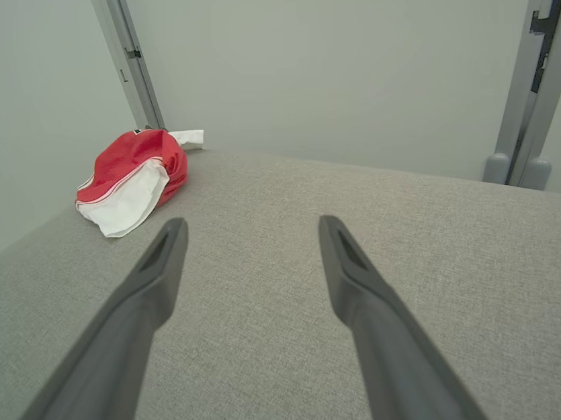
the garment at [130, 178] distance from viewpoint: 468 mm
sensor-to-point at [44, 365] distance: 273 mm
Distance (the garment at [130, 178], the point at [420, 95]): 604 mm
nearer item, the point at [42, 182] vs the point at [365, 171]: the point at [365, 171]
